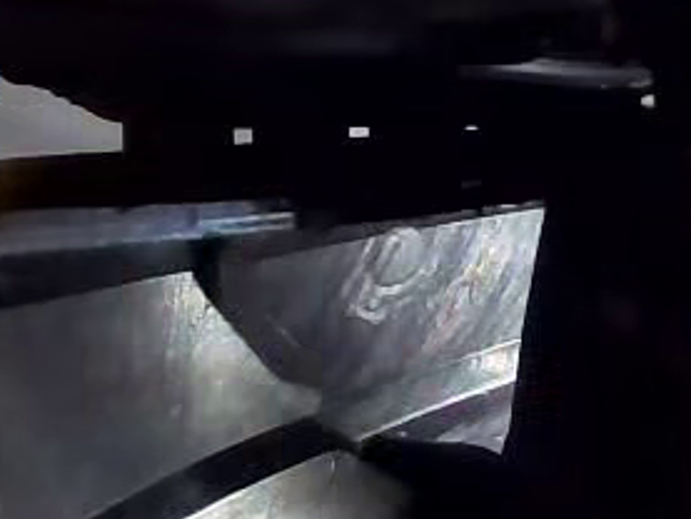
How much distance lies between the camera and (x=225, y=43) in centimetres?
6.0

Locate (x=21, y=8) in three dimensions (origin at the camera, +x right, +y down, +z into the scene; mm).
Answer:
(-24, -19, 57)

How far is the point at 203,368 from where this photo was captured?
8.6 centimetres

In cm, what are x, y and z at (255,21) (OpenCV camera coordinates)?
(-0.7, -1.8, 5.6)

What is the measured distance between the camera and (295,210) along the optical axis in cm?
8.3

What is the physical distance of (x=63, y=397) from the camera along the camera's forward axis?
8.0 centimetres

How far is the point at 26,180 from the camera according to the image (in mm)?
76

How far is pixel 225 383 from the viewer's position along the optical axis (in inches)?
3.45

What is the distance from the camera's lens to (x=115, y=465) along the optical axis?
8.4cm

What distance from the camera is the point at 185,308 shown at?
0.083 meters

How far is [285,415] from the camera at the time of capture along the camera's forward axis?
93mm
